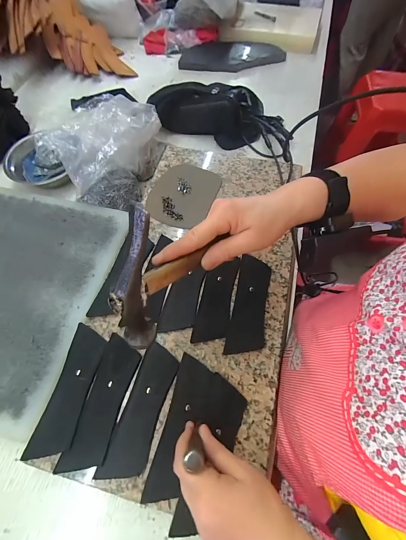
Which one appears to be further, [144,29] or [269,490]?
[144,29]

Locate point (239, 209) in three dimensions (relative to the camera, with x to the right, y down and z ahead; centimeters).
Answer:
(3.5, -5.9, 24.7)

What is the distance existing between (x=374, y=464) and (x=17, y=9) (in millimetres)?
1115

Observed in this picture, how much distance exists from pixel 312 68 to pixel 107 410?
1038 mm

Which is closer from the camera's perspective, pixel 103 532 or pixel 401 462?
pixel 401 462

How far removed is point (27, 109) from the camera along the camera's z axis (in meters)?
0.730

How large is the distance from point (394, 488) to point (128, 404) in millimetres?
284

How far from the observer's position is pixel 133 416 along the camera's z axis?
32.5 centimetres

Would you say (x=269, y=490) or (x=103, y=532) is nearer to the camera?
(x=269, y=490)

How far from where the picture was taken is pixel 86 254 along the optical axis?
0.432 m

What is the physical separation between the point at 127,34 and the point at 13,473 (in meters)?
1.183

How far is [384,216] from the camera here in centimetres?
32.3

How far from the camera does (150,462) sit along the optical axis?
30.2 centimetres

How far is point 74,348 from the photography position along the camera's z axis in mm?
362

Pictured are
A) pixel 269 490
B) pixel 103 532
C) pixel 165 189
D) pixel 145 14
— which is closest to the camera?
pixel 269 490

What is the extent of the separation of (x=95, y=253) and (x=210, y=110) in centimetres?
41.4

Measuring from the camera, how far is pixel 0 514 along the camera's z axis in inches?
12.07

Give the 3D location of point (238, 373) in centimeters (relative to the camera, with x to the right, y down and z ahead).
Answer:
(4.8, 14.4, 34.6)

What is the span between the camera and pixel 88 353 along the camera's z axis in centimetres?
36.0

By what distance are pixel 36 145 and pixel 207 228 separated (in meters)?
0.570

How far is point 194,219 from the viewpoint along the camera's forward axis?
0.467 m

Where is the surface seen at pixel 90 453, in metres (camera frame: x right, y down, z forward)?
(-0.139, 0.225, 0.303)

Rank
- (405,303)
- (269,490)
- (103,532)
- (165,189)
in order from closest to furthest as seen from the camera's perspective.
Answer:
(405,303) → (269,490) → (103,532) → (165,189)
